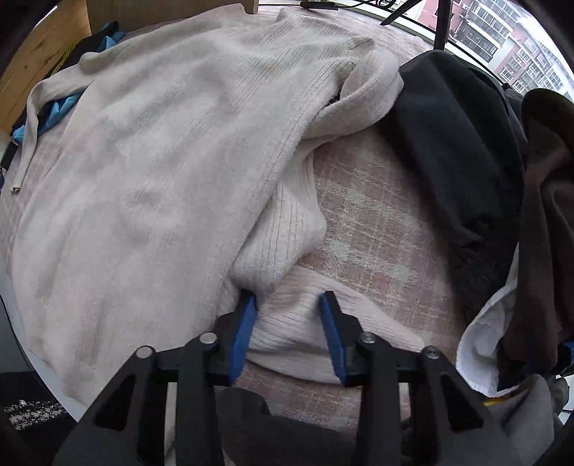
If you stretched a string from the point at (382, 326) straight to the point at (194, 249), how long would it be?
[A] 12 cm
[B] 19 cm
[A]
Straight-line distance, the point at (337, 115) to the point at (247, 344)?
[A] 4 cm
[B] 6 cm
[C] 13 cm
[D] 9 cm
[C]
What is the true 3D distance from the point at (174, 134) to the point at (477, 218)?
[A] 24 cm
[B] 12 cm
[A]
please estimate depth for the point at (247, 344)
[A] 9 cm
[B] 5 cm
[A]
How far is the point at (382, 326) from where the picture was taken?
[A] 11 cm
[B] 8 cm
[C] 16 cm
[A]
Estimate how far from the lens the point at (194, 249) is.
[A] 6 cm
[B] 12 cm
[B]
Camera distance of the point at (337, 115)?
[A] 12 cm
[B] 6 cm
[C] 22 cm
[A]
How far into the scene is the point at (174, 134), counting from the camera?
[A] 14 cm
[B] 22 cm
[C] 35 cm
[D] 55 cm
[A]
